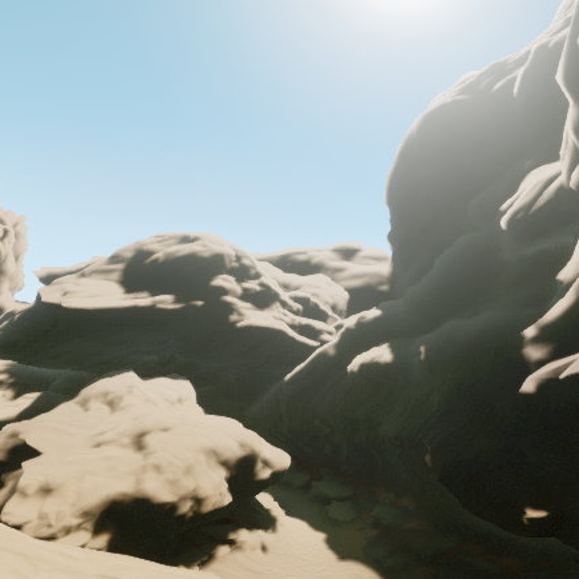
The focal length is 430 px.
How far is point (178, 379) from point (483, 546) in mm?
27054

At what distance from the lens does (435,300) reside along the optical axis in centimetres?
3952

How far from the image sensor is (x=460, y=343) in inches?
1129

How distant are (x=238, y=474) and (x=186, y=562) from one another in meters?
6.58

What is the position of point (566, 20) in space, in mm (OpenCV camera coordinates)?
(36870, -35421, 57222)

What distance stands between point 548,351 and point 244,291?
120ft

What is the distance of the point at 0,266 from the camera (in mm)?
70456

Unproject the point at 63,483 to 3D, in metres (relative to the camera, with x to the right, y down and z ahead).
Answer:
(-11.76, 10.22, 22.37)

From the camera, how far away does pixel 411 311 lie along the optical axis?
42.3 meters

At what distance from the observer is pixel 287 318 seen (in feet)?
182

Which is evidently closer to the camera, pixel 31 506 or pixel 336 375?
pixel 31 506

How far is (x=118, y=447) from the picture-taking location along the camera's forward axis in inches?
996

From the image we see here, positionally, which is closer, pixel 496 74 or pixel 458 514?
pixel 458 514

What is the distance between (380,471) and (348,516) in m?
5.44

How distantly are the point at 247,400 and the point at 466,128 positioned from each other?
47.6 metres

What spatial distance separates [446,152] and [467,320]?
122 ft

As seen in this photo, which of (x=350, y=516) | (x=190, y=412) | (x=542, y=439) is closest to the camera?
(x=542, y=439)

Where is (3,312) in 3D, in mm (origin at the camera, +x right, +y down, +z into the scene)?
(-49274, 4400, 76853)

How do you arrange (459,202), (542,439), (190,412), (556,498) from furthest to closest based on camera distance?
(459,202) > (190,412) > (542,439) > (556,498)

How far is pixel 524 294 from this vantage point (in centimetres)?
2914

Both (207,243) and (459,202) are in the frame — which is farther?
(459,202)

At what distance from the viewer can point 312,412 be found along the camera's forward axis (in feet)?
137

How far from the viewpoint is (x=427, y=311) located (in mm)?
40167
